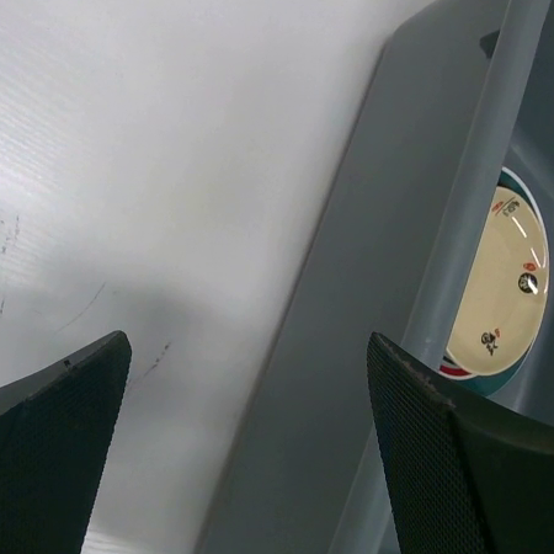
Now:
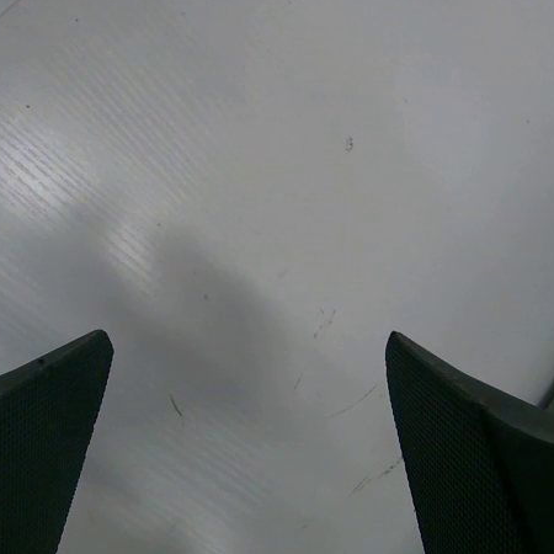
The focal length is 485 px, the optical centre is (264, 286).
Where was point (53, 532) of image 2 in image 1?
on the gripper
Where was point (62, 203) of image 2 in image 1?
out of view
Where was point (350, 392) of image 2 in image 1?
[73, 298]
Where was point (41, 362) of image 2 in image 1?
on the gripper
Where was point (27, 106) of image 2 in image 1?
out of view
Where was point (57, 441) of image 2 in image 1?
on the gripper
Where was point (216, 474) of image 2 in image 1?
out of view
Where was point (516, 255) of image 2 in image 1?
[225, 110]
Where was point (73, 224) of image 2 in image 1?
out of view
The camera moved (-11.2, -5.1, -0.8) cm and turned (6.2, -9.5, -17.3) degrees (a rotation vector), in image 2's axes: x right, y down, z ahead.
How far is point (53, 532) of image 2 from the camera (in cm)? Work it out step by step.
In image 1: it moves with the camera, so can't triangulate
Depth ≈ 11.0 cm
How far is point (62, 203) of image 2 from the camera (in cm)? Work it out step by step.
In image 1: out of view, so can't triangulate
Depth ≈ 21.9 cm
